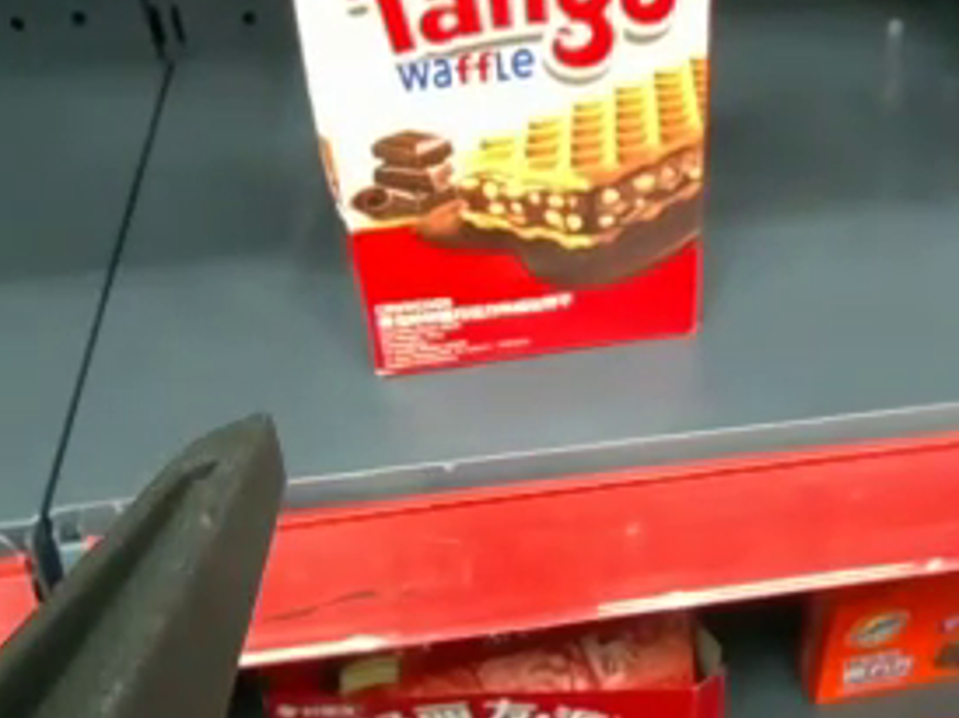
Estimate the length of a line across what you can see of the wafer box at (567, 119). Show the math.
Physical size ≈ 9.8 cm
Edge pixels: (313, 119), (708, 119)
Size in pixels = 708 - 313 = 395 px
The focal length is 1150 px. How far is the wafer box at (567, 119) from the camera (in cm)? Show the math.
Distance = focal length × physical size / size in pixels = 1150 × 9.8 / 395 = 28.5 cm
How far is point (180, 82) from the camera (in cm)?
46.3
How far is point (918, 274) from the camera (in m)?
0.36
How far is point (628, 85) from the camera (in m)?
0.28
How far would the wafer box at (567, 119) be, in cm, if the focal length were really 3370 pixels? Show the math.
Distance = focal length × physical size / size in pixels = 3370 × 9.8 / 395 = 83.6 cm
